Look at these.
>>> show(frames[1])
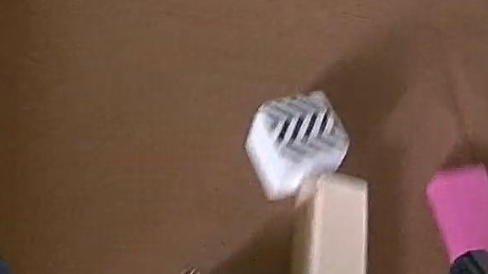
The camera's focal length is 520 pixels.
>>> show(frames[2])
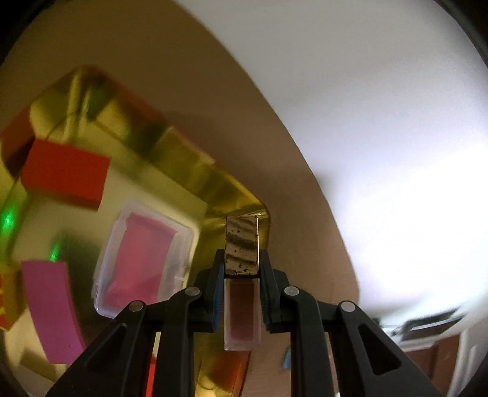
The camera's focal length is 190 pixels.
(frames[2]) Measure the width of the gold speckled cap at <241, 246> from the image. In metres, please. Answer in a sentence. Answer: That'd be about 0.020 m.
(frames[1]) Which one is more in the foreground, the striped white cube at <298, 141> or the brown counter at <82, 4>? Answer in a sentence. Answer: It's the striped white cube.
